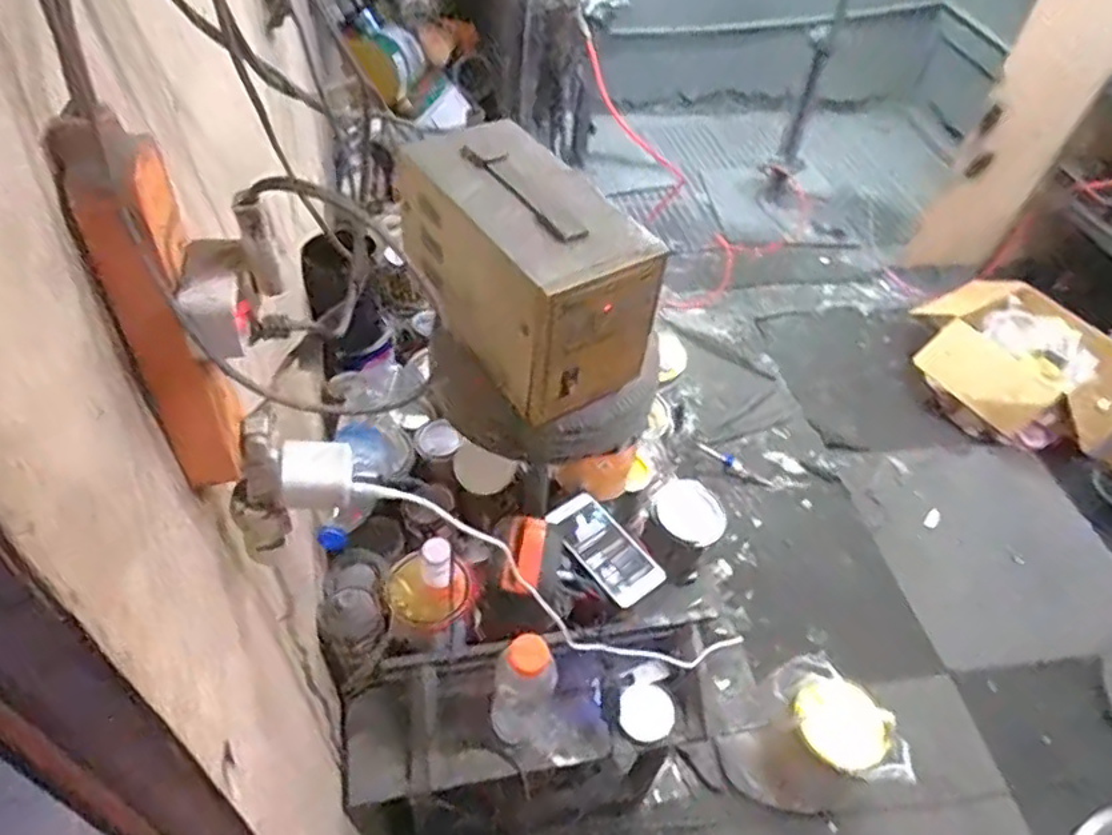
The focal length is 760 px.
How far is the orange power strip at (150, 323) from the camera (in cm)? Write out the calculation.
Edge pixels: (98, 109), (221, 483)
Real size ≈ 19.6 cm
Size in pixels = √((221 − 98)² + (483 − 109)²) = 394 px
Depth = focal length × real size ÷ size in pixels = 760 × 19.6 ÷ 394 = 37.8 cm
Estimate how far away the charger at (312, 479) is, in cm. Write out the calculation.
Edge pixels: (280, 474), (353, 474)
Real size ≈ 4.7 cm
Size in pixels = 353 − 280 = 73 px
Depth = focal length × real size ÷ size in pixels = 760 × 4.7 ÷ 73 = 48.9 cm
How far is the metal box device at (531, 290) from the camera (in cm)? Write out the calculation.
Edge pixels: (426, 135), (634, 378)
Real size ≈ 30.0 cm
Size in pixels = √((634 − 426)² + (378 − 135)²) = 320 px
Depth = focal length × real size ÷ size in pixels = 760 × 30.0 ÷ 320 = 71.2 cm
